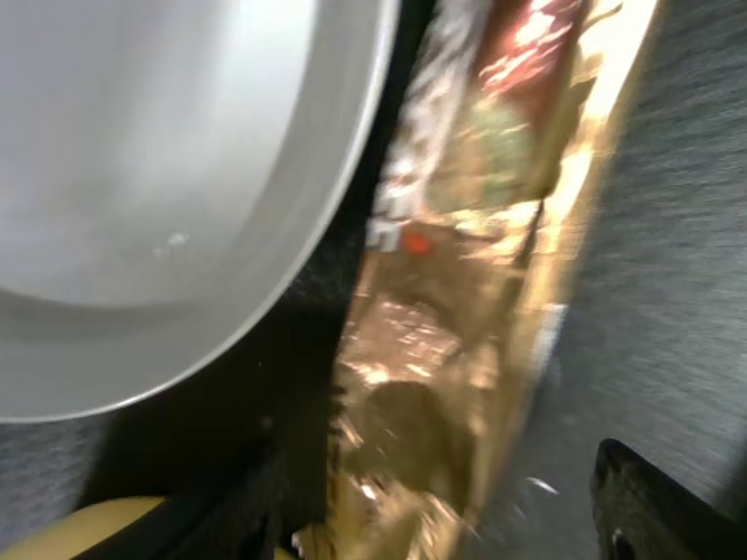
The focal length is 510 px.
From the tips of the fingers, how far is it to the shiny gold-brown wrapper, in inches?
=> Roughly 2.0 inches
